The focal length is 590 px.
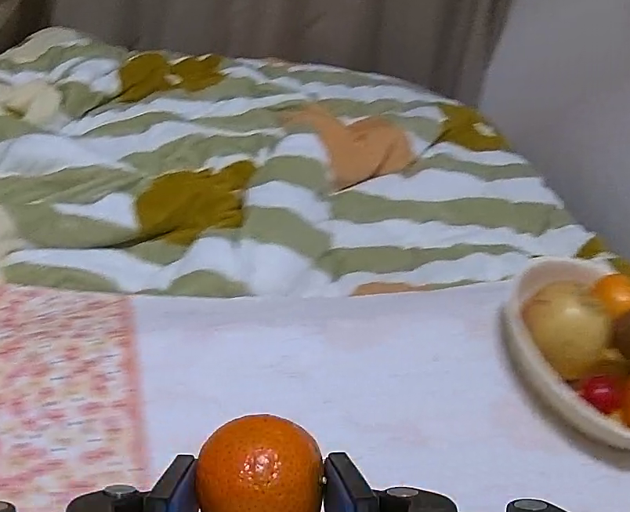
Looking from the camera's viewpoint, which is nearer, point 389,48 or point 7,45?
point 7,45

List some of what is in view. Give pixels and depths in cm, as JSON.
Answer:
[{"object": "small round orange mandarin", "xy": [260, 482], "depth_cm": 12.7}]

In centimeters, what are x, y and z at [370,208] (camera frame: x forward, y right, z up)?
(91.2, 8.6, 7.4)

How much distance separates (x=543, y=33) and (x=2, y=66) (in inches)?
46.65

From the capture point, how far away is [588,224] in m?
1.181

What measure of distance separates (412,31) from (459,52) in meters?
0.139

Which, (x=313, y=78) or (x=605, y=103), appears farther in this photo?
(x=313, y=78)

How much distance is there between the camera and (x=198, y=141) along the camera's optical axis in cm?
91.8

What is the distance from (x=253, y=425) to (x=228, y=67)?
114.4 centimetres

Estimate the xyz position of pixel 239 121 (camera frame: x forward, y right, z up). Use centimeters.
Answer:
(100.8, -12.9, 23.7)

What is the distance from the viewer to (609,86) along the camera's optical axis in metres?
1.086

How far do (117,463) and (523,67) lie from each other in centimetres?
135.5

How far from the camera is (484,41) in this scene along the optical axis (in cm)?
142.8

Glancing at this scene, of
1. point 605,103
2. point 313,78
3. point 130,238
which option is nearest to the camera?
point 130,238

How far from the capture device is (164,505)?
10.7cm

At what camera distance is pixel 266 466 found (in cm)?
12.9

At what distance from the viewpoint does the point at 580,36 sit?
1141mm

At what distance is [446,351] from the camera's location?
412 mm
